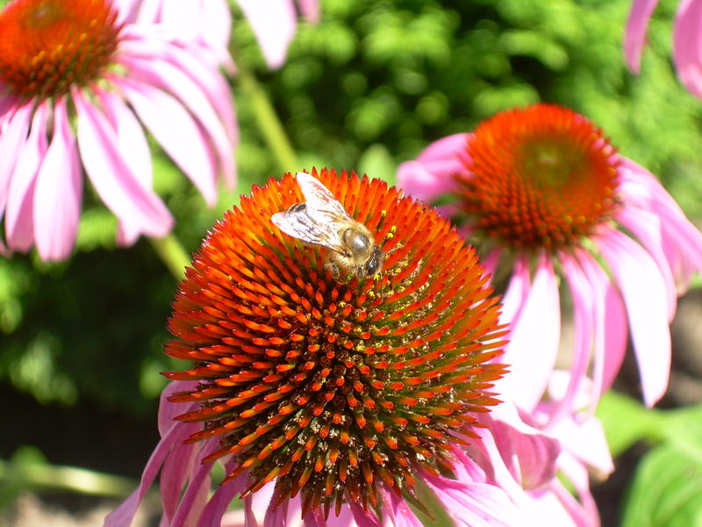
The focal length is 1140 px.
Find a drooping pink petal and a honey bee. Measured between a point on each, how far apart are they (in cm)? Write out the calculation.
Drooping pink petal: pixel (641, 308), depth ≈ 18.4 cm
Honey bee: pixel (331, 232), depth ≈ 15.0 cm
Offset in the image plane ≈ 5.1 cm
Depth offset = 18.4 - 15.0 = 3.4 cm
Total distance = √(offset in the image plane² + depth offset²) = √(5.1² + 3.4²) = 6.1 cm
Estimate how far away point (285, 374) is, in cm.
15.2
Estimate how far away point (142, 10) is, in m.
0.208
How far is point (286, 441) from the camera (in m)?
0.152
